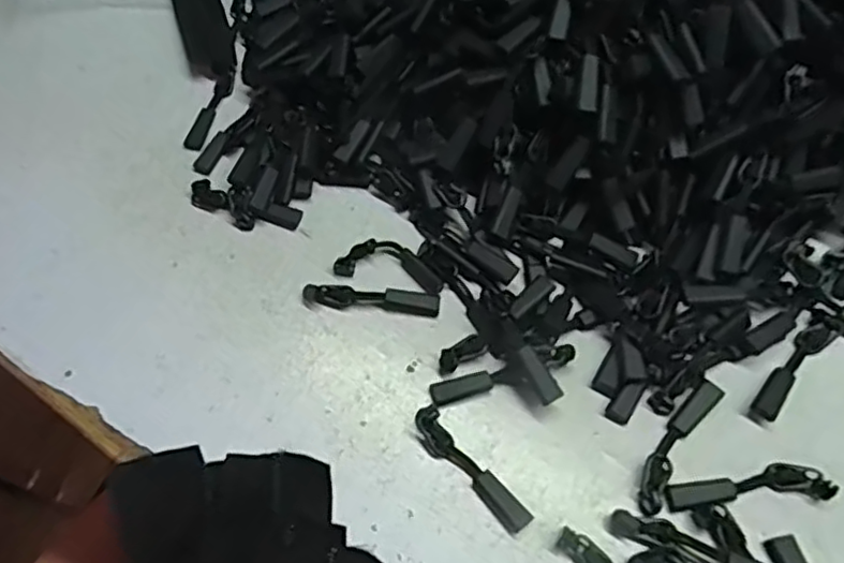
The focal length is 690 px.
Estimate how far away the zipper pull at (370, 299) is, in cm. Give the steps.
Edges: (301, 294), (439, 305)
True size ≈ 5.9 cm
Size in pixels = √((439 − 301)² + (305 − 294)²) = 138 px
Distance = focal length × true size / size in pixels = 690 × 5.9 / 138 = 29.5 cm
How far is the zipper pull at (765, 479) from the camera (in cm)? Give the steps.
Edges: (663, 493), (830, 480)
True size ≈ 6.1 cm
Size in pixels = √((830 − 663)² + (493 − 480)²) = 168 px
Distance = focal length × true size / size in pixels = 690 × 6.1 / 168 = 25.1 cm
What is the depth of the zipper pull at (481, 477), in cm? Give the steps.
Edges: (416, 411), (522, 530)
True size ≈ 6.0 cm
Size in pixels = √((522 − 416)² + (530 − 411)²) = 159 px
Distance = focal length × true size / size in pixels = 690 × 6.0 / 159 = 26.0 cm
